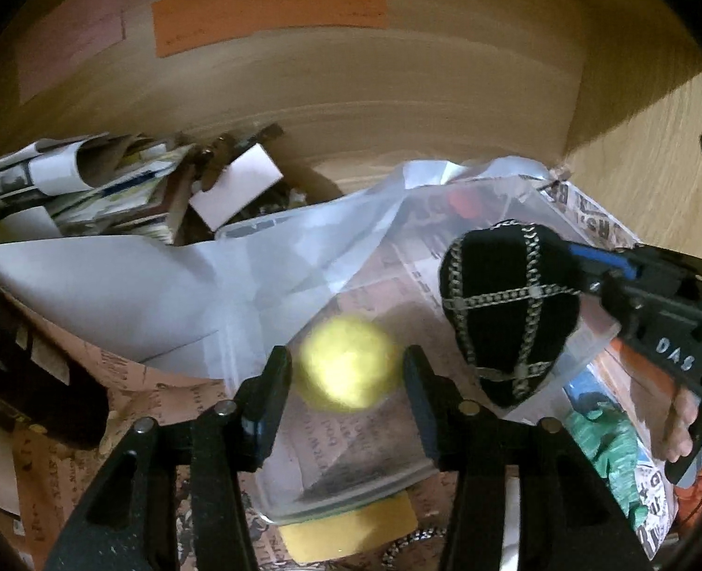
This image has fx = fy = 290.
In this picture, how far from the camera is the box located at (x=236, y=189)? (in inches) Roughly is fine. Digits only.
8

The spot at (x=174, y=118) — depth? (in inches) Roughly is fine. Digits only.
7

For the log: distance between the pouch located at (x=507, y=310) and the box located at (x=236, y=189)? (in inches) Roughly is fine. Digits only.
8

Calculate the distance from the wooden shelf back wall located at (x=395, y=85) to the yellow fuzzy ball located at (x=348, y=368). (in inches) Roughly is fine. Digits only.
10

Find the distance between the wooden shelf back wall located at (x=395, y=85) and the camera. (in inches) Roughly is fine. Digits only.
9

